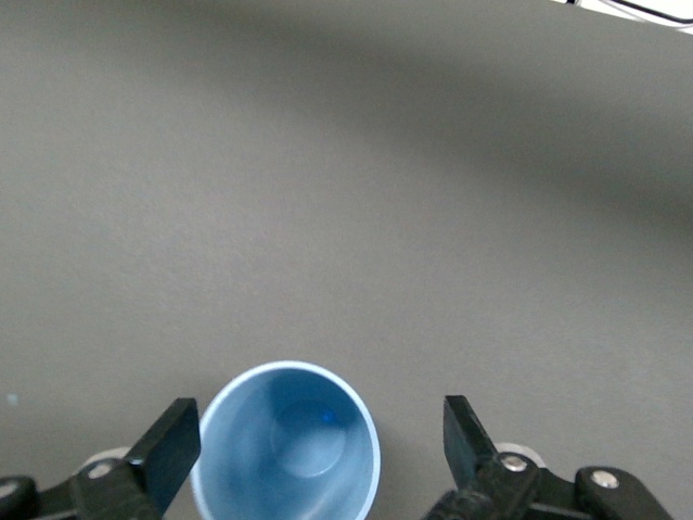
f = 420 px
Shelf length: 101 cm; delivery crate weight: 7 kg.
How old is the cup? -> Can't tell from the photo.
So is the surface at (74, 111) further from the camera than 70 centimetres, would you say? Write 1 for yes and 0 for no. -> 0
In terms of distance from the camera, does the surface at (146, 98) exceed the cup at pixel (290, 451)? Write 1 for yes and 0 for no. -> 1
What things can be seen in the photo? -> A light blue cup, two black gripper fingers, a plain grey surface and a bit of dark cable are in view.
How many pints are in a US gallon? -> 8 pints
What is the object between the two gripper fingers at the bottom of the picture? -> It is a light blue cup, seen from its open end.
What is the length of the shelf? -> The shelf is 101 cm long.
